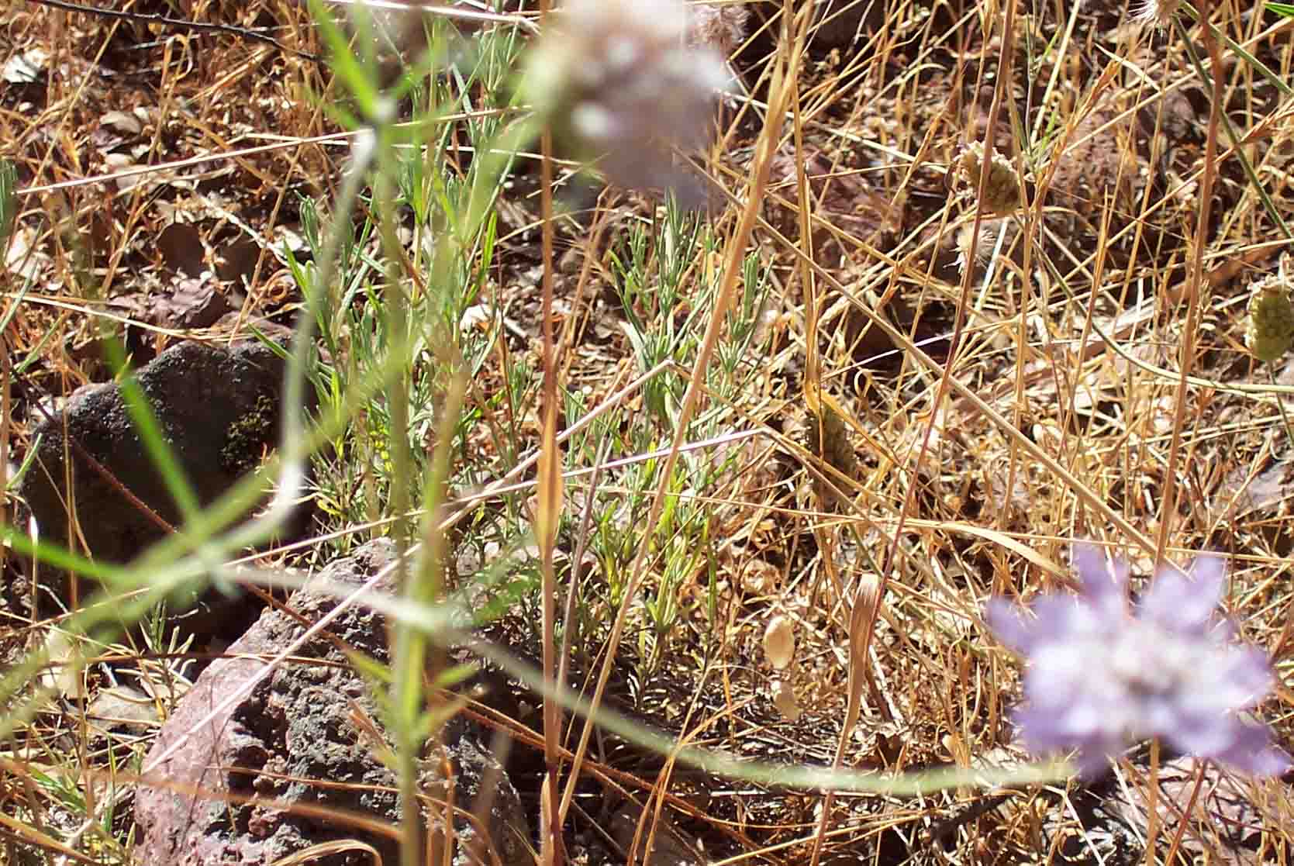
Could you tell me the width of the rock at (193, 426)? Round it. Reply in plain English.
The rock at (193, 426): about 0.14 m.
